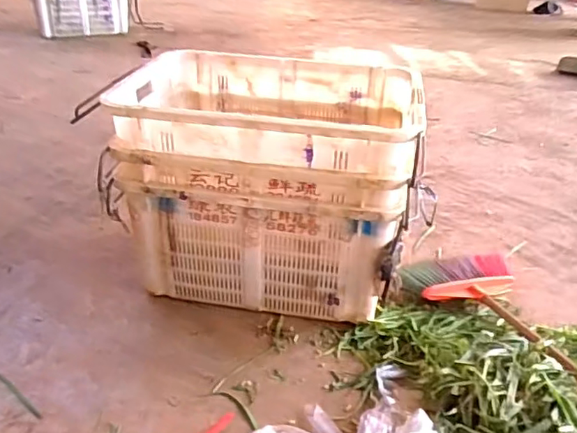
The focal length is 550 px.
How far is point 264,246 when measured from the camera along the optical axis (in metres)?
1.236

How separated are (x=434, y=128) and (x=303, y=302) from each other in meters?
1.419

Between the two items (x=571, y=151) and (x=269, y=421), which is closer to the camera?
(x=269, y=421)

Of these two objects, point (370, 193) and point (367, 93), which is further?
point (367, 93)

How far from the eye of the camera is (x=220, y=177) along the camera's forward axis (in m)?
1.158

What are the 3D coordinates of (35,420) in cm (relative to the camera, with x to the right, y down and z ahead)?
(-49.8, 40.1, 106.2)

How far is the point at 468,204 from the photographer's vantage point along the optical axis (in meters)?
1.884

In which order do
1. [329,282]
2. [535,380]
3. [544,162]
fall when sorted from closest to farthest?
[535,380] < [329,282] < [544,162]

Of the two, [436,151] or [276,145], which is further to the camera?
[436,151]

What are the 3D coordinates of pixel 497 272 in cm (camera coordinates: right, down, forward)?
(56.0, 14.9, 147.3)

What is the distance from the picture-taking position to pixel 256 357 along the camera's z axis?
1.232 m

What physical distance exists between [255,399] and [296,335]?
0.214 meters

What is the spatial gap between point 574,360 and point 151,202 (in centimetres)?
97.2

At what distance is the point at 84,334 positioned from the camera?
125.8 cm

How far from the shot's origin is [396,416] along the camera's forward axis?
1064 millimetres

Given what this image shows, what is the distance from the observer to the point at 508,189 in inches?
77.18

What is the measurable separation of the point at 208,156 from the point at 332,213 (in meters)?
0.284

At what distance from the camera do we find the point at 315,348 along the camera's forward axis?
1.271m

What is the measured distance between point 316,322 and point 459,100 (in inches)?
70.12

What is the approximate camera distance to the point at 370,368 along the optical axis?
120.8 centimetres

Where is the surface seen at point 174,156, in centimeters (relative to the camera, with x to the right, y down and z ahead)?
(-23.7, -12.4, 114.0)

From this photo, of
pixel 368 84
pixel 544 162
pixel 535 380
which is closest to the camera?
pixel 535 380

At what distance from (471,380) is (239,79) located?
36.73 inches
